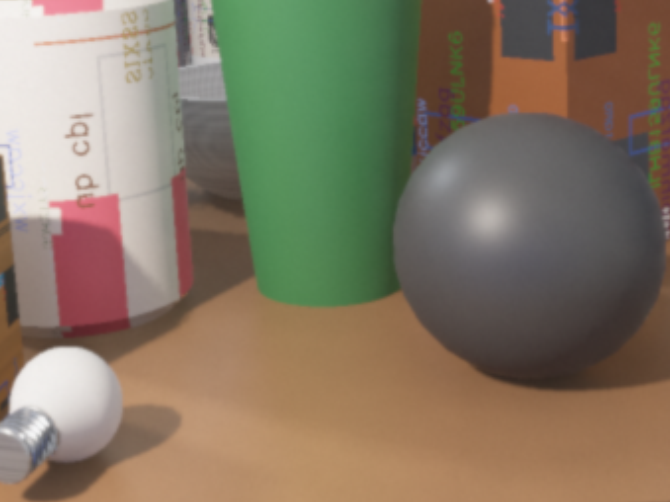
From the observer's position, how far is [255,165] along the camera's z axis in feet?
1.358

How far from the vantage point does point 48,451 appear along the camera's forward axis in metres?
0.296

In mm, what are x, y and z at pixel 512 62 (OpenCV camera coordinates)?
(61, -65, 441)

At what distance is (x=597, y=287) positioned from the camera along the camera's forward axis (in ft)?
1.062

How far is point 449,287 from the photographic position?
0.331m

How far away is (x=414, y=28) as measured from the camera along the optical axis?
40.9 cm

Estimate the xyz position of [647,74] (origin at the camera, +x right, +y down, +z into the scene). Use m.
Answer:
(0.109, -0.062, 0.455)

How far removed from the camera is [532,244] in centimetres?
32.0

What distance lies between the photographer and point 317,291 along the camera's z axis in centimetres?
42.1

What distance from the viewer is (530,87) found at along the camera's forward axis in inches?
17.25

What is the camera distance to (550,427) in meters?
0.329

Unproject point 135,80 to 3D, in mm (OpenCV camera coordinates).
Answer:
(-61, -53, 386)
